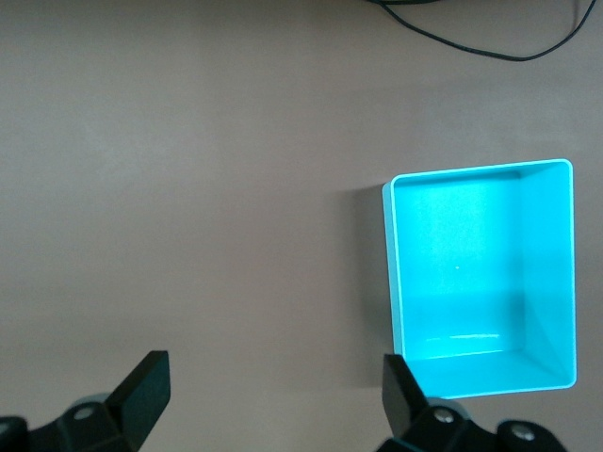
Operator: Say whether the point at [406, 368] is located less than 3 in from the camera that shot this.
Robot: no
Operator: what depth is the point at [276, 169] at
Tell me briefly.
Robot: That's 22.6 in.
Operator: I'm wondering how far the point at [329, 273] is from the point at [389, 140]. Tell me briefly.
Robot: Close to 9.1 in.
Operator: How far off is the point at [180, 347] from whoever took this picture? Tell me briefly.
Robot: The point at [180, 347] sits about 23.9 in away.
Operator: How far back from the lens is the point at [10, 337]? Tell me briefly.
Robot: Around 23.9 in.
